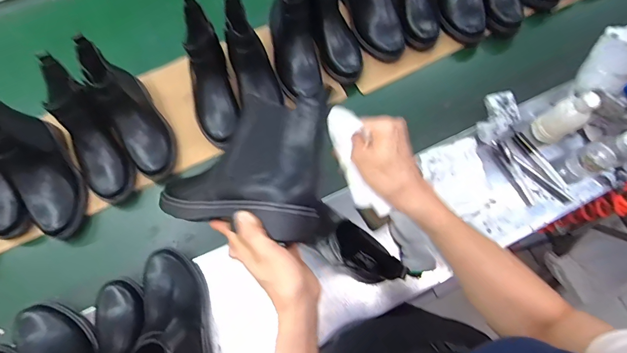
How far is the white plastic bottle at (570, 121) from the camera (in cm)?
68.9
